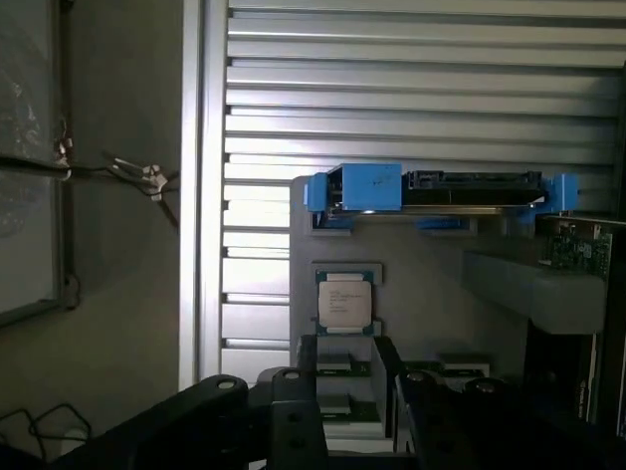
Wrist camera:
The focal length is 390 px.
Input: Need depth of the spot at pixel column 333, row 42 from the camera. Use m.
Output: ~0.327 meters
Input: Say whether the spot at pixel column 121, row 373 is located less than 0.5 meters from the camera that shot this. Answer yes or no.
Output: No
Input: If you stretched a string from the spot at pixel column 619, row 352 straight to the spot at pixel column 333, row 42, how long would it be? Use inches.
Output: ~13.7 inches
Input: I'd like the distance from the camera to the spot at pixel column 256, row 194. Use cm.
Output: ~33.3 centimeters
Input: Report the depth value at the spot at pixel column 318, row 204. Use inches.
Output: ~6.6 inches
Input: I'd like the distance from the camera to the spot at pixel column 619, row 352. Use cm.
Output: ~31.7 centimeters
